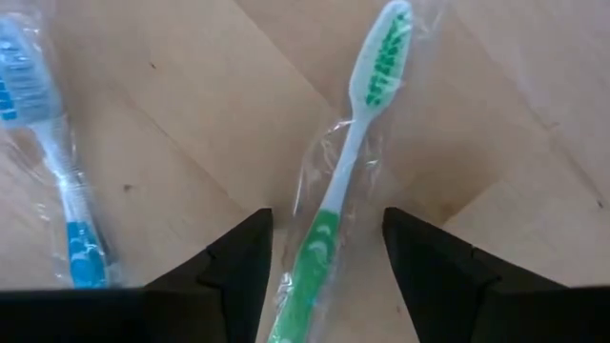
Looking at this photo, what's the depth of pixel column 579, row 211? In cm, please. It's about 10.6 cm away.
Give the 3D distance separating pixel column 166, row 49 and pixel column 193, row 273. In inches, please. Estimated: 2.8 in.
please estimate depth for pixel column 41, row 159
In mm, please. Approximately 106 mm.
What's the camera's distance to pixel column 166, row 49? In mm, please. Close to 97 mm.
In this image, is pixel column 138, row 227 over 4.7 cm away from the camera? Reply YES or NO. YES
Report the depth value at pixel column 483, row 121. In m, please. The camera is 0.100 m from pixel column 483, row 121.
